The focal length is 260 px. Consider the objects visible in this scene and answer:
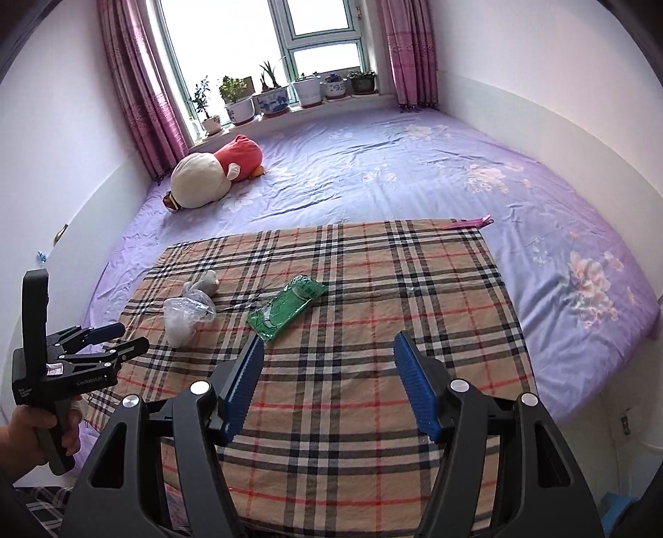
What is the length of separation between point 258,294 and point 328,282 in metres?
0.089

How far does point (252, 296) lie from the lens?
306mm

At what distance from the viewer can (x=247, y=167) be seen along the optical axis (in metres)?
1.107

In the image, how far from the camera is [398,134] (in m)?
1.262

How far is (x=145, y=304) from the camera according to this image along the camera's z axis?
337 millimetres

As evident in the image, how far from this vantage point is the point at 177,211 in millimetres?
1099

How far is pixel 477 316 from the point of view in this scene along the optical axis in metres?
0.226

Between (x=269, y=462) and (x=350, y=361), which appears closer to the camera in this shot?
(x=269, y=462)

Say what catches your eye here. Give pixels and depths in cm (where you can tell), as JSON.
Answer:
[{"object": "grey wad", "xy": [205, 283], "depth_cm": 30.5}, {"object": "green wrapper", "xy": [286, 306], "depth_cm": 27.3}, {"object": "clear bag", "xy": [187, 316]}]

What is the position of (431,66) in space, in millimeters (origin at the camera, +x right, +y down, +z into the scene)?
(687, -1413, 1224)

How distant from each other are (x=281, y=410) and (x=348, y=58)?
208.3cm

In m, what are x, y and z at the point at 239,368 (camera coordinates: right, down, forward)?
(-0.036, 0.038, 0.091)

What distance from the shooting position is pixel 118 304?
68.4 cm

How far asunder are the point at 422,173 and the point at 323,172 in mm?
429

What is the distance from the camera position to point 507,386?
16.7 centimetres

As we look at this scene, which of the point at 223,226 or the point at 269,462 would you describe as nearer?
the point at 269,462

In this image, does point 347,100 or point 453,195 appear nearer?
point 453,195

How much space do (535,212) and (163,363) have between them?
1058 millimetres
